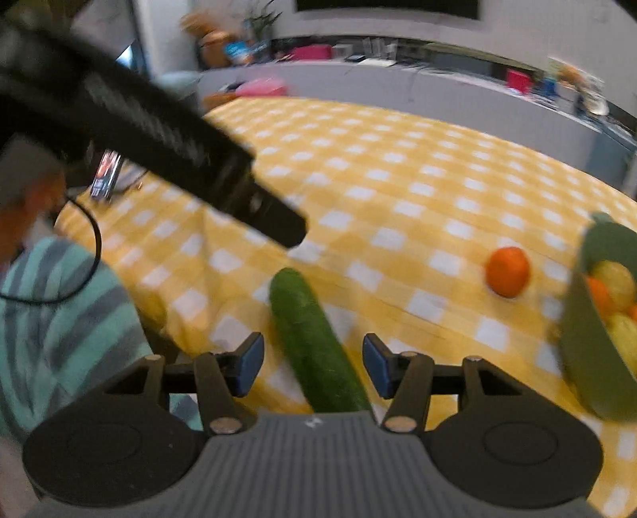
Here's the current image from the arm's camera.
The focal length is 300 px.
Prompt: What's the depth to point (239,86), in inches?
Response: 76.6 in.

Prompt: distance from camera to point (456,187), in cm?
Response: 35.3 cm.

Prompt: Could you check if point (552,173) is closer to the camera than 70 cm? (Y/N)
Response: Y.

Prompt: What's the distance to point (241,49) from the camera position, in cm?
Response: 185.4 cm.

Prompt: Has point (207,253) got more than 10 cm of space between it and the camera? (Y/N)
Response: Y.

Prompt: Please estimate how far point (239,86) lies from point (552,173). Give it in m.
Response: 2.238 m.

